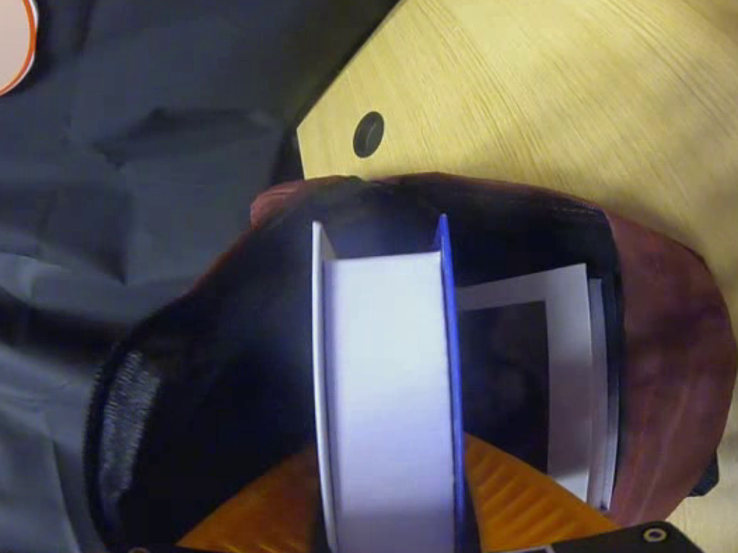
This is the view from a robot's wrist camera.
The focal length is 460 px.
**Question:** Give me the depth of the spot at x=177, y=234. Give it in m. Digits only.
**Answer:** 0.615

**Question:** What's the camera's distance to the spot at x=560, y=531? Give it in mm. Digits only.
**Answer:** 82

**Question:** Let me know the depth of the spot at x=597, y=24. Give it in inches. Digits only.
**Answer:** 9.8

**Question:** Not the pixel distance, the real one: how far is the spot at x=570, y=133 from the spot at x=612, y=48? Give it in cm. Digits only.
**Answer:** 8.2

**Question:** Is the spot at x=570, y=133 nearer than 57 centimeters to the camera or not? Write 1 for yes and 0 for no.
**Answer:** 1

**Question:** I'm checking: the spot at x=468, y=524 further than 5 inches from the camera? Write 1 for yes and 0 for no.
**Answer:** 0

